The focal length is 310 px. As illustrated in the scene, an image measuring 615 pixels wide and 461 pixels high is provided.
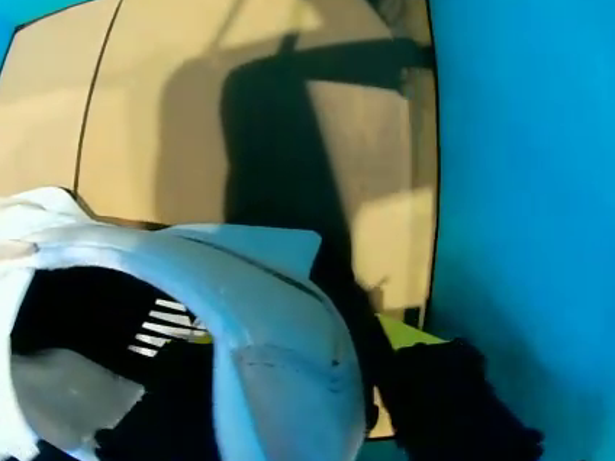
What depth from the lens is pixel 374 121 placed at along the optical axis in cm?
15.0

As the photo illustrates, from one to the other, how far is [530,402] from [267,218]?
0.137 metres

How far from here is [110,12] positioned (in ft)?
0.464

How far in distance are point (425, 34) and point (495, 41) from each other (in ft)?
0.244

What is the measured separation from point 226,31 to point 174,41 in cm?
3.3

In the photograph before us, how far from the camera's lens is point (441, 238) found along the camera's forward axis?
0.484ft

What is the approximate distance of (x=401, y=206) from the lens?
0.152 m

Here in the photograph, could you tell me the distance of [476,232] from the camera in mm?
115

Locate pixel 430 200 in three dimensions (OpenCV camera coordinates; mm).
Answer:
(65, -15, 152)

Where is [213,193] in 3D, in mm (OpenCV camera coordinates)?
(-47, -18, 150)

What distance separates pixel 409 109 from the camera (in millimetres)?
151

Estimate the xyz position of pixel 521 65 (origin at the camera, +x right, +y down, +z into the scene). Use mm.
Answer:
(76, -56, 77)

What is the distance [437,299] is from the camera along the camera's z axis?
147 millimetres

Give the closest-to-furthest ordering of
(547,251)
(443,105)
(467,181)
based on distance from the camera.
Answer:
(547,251)
(467,181)
(443,105)

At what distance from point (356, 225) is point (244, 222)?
56mm

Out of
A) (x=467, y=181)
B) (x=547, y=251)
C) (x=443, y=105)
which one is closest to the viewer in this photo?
(x=547, y=251)

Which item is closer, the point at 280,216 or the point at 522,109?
the point at 522,109

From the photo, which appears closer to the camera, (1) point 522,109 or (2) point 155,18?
(1) point 522,109

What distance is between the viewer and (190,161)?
14.9cm

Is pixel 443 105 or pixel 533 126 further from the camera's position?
pixel 443 105

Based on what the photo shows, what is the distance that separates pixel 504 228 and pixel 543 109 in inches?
1.78

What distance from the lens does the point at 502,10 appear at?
0.259 feet

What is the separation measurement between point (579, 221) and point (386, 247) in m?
0.100
